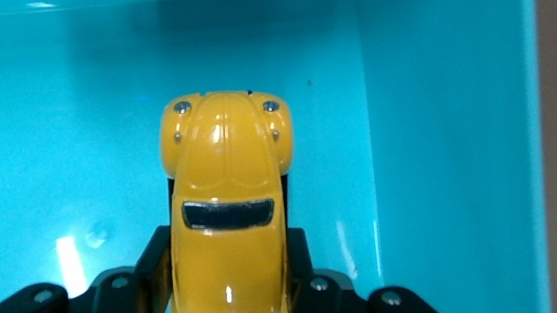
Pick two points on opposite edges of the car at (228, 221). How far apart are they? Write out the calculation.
Physical span ~ 3.8 cm
Edge pixels: (171, 221), (286, 221)
Apparent span = 286 - 171 = 115 px
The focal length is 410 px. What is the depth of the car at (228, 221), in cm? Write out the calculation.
Depth = focal length * physical span / apparent span = 410 * 3.8 / 115 = 13.5 cm
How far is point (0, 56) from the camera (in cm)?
18.8
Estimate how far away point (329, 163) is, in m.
0.232
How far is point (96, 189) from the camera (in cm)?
20.2
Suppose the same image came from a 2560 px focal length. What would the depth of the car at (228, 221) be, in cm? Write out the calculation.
Depth = focal length * physical span / apparent span = 2560 * 3.8 / 115 = 84.6 cm
